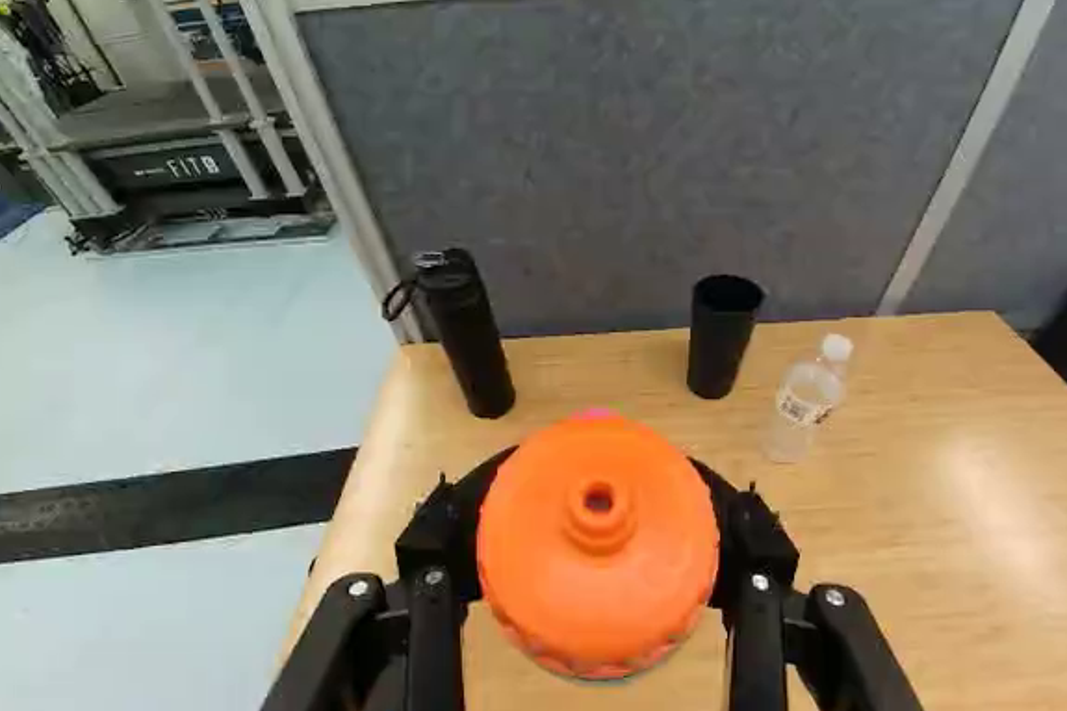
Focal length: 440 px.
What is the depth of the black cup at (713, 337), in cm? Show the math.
Real size: about 17.5 cm
Edges: (695, 393), (734, 277)
Size in the image = sqrt((734 - 695)^2 + (393 - 277)^2) = 122 px
Depth = focal length * real size / size in the image = 440 * 17.5 / 122 = 63.1 cm
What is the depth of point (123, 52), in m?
4.458
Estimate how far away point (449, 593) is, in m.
0.117
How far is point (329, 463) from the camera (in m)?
1.474
